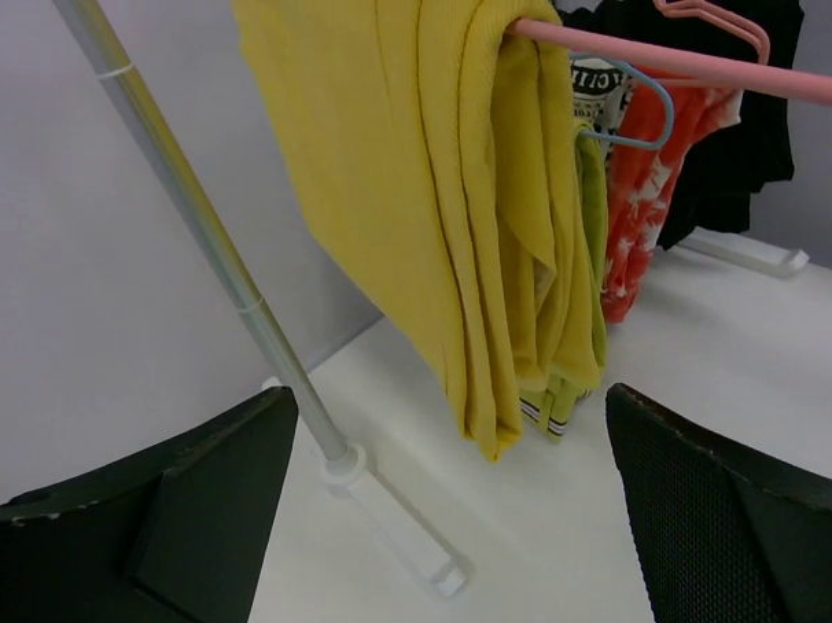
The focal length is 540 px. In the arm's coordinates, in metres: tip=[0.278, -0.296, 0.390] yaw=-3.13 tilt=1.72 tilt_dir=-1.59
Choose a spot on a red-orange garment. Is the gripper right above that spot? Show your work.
Red-orange garment: pixel (648, 206)
Spot straight below the gripper: below the image
Offset right in the image ≈ 0.140 m
Offset up in the image ≈ 0.321 m
Image right, in the arm's axes = (cos(yaw), sin(yaw)) = (cos(-3.13), sin(-3.13)) = (-1.000, -0.012)
Image up, in the arm's axes = (-sin(yaw), cos(yaw)) = (0.012, -1.000)
Move = offset right × image right + offset up × image up = 0.140 × (-1.000, -0.012) + 0.321 × (0.012, -1.000) = (-0.136, -0.323) m
Goal = tip + move = (0.278, -0.296) + (-0.136, -0.323) = (0.142, -0.619) m
Distance to move = √((-0.136)² + (-0.323)²) = 0.350 m
Lined up (within 0.02 m)? 0.350 ≥ 0.02, so no
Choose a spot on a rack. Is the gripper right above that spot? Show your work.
Rack: pixel (203, 221)
Spot straight below the gripper: below the image
Offset right in the image ≈ -0.179 m
Offset up in the image ≈ 0.222 m
Image right, in the arm's axes = (cos(yaw), sin(yaw)) = (cos(-3.13), sin(-3.13)) = (-1.000, -0.012)
Image up, in the arm's axes = (-sin(yaw), cos(yaw)) = (0.012, -1.000)
Move = offset right × image right + offset up × image up = -0.179 × (-1.000, -0.012) + 0.222 × (0.012, -1.000) = (0.182, -0.220) m
Goal = tip + move = (0.278, -0.296) + (0.182, -0.220) = (0.460, -0.516) m
Distance to move = √(0.182² + (-0.220)²) = 0.286 m
Lined up (within 0.02 m)? 0.286 ≥ 0.02, so no
